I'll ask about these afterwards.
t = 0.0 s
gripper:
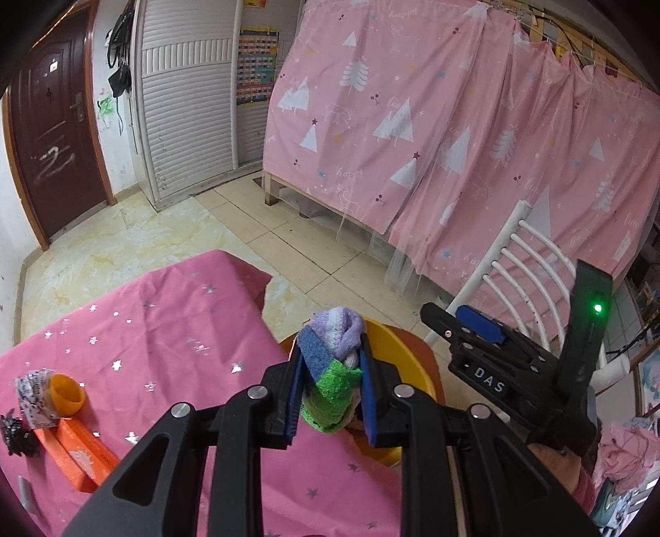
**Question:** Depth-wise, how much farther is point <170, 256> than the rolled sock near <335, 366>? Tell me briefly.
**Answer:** Roughly 1.171 meters farther from the camera.

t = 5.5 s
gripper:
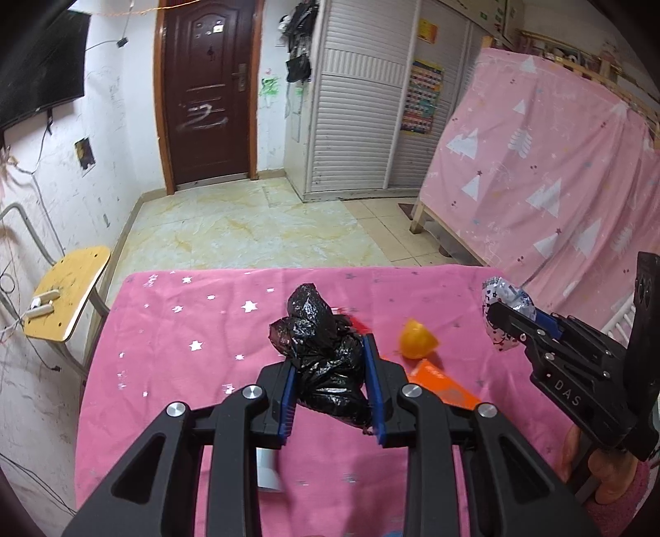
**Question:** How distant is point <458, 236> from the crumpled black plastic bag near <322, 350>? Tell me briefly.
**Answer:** About 1.544 meters, straight-line.

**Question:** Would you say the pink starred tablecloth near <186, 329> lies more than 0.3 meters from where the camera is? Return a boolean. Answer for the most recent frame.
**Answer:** False

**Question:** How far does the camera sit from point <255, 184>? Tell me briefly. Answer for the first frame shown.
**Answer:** 1.881 meters, roughly.

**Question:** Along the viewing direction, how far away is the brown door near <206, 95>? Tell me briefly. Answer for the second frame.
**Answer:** Its depth is about 1.506 meters.

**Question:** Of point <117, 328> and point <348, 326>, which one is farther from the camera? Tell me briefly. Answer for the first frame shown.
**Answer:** The farther one is point <117, 328>.

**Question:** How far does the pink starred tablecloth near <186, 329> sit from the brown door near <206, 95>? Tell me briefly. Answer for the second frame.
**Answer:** Around 2.246 meters.

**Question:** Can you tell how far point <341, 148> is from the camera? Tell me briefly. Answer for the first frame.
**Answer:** I'd say 1.135 meters.

